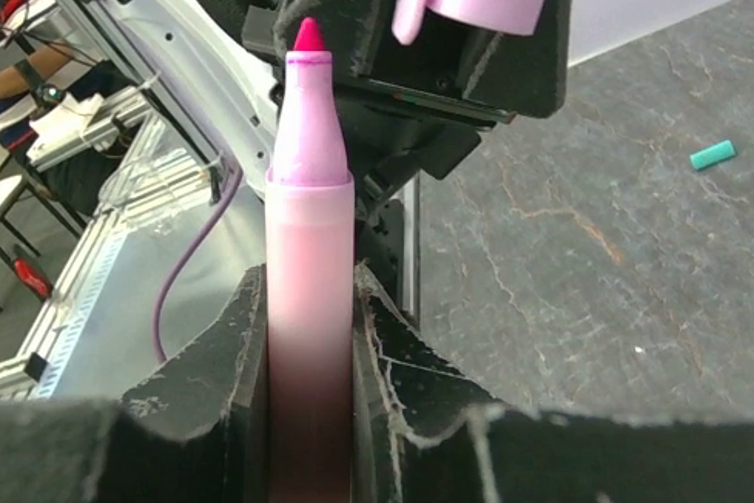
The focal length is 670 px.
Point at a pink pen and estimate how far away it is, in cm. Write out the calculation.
Pixel: (312, 187)
Edge pixels: (267, 294), (352, 294)
Size in the image = 352 - 267 = 85 px
Real size ≈ 1.3 cm
Distance from the camera = focal length · real size / size in the image = 670 · 1.3 / 85 = 10.2 cm
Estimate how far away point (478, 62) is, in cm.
14.0
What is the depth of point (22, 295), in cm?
312.4
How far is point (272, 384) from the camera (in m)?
0.105
